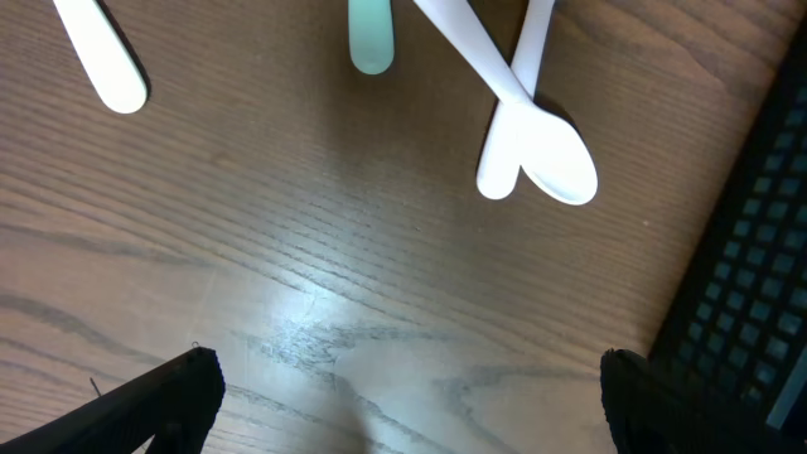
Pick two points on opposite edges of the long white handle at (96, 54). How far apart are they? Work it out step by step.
Real size ≈ 2.2 cm
Edges: (82, 63), (120, 41)
Size in pixels = √((120 − 82)² + (63 − 41)²) = 44 px
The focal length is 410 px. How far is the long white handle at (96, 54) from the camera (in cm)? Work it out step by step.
Depth = focal length × real size / size in pixels = 410 × 2.2 / 44 = 20.5 cm
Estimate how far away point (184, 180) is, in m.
0.216
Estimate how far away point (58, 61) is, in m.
0.201
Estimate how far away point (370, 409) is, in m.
0.249
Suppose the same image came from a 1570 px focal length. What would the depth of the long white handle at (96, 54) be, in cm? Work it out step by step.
Depth = focal length × real size / size in pixels = 1570 × 2.2 / 44 = 78.5 cm
